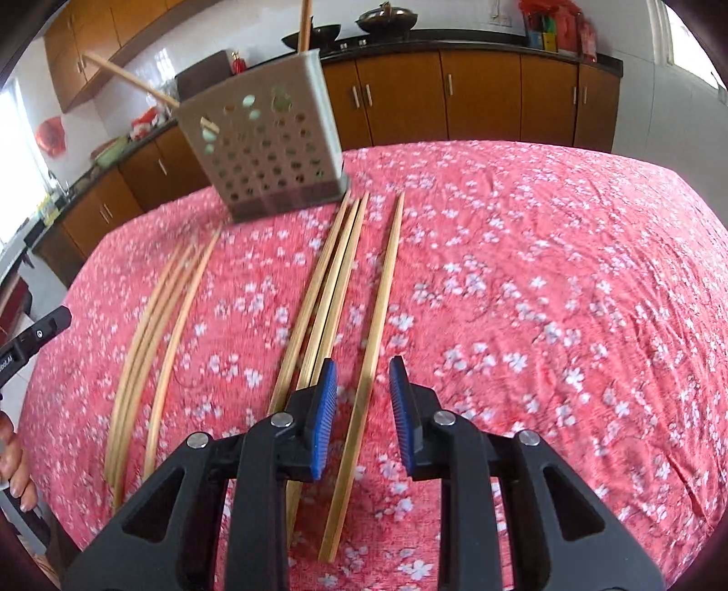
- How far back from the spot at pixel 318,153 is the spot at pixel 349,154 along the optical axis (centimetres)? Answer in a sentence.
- The spot at pixel 349,154 sits 10.9 centimetres further back.
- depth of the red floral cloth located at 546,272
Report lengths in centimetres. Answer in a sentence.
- I'd say 16.0 centimetres.
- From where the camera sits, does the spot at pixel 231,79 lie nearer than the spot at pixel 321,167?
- yes
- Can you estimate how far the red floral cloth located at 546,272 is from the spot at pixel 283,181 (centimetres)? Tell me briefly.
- Around 23.0 centimetres.
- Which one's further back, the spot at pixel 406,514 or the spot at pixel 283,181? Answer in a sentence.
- The spot at pixel 283,181 is more distant.
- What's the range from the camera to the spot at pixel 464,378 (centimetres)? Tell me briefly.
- 13.0 centimetres from the camera.
